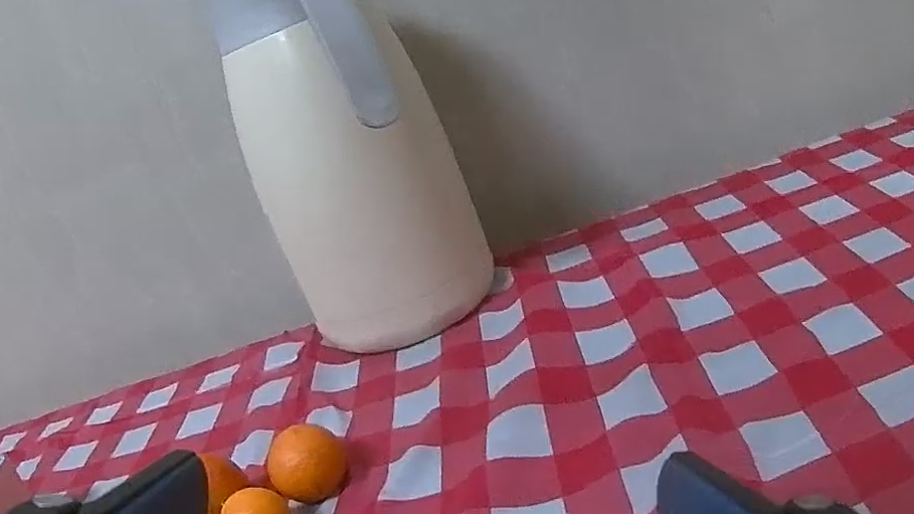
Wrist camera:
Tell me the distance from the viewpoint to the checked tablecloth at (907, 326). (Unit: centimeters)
29.6 cm

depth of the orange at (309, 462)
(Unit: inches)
13.6 in

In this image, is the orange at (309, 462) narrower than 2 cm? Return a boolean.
false

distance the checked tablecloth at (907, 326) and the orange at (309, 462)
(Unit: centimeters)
28.9 cm

